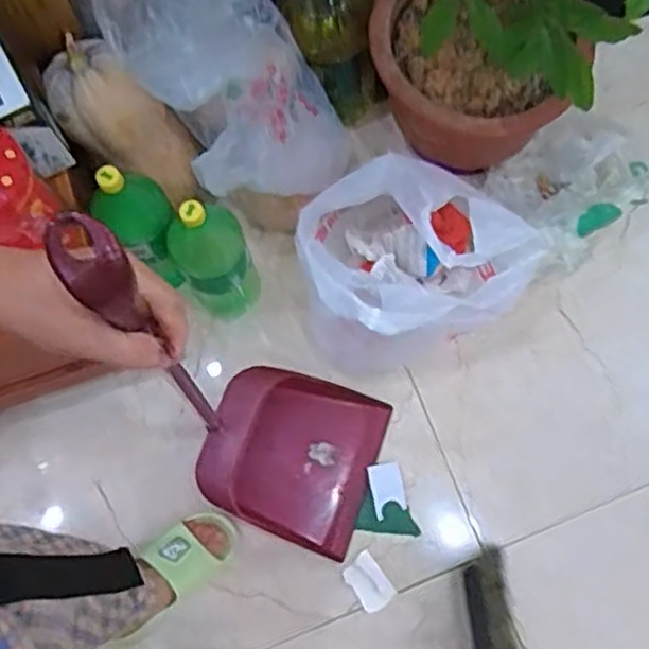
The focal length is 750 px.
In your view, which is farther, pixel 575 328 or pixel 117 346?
pixel 575 328

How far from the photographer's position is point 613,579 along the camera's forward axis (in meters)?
1.134

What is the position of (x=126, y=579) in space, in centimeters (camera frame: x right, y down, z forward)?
(-14.5, 18.9, 58.0)

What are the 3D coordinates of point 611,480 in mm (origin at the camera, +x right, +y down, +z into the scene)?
(455, 248, 1164)

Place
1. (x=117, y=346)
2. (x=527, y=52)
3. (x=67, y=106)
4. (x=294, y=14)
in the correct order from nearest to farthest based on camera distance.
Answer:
(x=117, y=346) → (x=527, y=52) → (x=67, y=106) → (x=294, y=14)

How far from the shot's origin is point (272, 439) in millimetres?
1163

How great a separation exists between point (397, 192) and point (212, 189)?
261 mm

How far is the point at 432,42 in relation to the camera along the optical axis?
91.7 centimetres

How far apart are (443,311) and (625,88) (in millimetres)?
667

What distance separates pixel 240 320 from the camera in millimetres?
1237

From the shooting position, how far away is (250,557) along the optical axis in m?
1.148

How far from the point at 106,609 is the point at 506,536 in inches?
22.66

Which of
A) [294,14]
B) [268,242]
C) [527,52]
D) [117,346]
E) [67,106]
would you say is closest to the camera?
[117,346]

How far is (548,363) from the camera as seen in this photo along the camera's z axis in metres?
1.209

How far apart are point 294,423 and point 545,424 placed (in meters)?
0.401

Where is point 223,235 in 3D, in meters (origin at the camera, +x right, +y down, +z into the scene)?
(-0.138, -0.123, 1.061)

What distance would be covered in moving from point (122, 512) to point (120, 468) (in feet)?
0.221

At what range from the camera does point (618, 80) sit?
135.4 cm

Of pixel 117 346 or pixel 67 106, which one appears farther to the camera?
pixel 67 106

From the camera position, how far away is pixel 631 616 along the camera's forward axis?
3.659 ft

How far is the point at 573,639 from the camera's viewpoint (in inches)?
43.84

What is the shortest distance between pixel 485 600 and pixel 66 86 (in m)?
0.915
